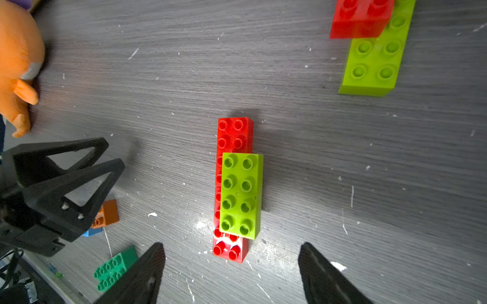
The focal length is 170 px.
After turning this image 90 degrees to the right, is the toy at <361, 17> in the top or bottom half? bottom
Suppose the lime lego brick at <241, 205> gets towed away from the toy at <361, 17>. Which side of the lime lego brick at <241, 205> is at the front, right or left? left
